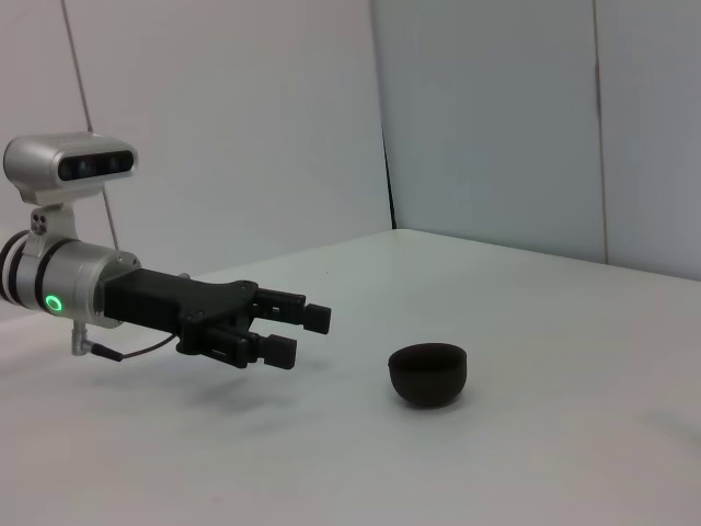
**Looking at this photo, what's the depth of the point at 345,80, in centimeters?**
Estimated at 95.2 centimeters.

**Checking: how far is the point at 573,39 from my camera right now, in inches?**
Somewhere near 26.4 inches.

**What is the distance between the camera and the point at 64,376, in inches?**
22.7 inches or so.

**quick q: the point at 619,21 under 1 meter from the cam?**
yes

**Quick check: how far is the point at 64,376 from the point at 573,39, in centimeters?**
Roughly 57.6 centimeters in a straight line.

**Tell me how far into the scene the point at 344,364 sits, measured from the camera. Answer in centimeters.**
Around 52.3 centimeters.

